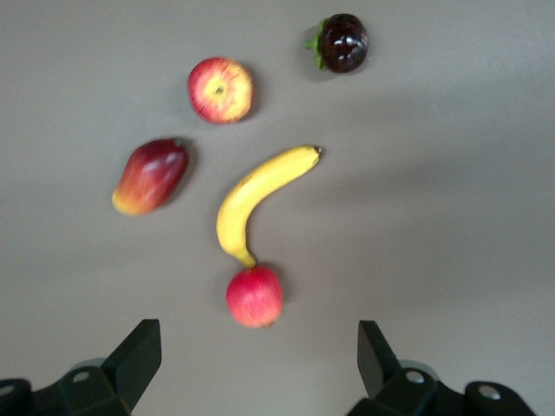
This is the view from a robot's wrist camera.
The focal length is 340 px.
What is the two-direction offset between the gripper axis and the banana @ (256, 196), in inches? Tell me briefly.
You'd move 0.8 inches left and 2.3 inches up.
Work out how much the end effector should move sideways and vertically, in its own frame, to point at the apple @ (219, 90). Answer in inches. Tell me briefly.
It's 2.2 inches left and 7.0 inches up.
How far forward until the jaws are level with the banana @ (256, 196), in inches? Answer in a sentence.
The along-axis distance from the fingertips to the banana @ (256, 196) works out to 10.7 inches.
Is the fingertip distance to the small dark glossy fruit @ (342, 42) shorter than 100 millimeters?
No
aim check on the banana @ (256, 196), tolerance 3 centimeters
No
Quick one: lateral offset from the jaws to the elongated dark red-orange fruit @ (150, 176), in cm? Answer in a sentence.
To line the gripper up with the elongated dark red-orange fruit @ (150, 176), it needs to move 14.9 centimeters left.
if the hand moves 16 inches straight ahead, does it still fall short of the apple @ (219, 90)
No
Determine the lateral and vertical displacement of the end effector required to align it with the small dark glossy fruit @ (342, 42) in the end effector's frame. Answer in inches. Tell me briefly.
Move the gripper 3.0 inches right and 8.9 inches up.
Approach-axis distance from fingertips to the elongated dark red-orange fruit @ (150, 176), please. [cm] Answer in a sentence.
The approach-axis offset between the TCP and the elongated dark red-orange fruit @ (150, 176) is 25.4 centimeters.
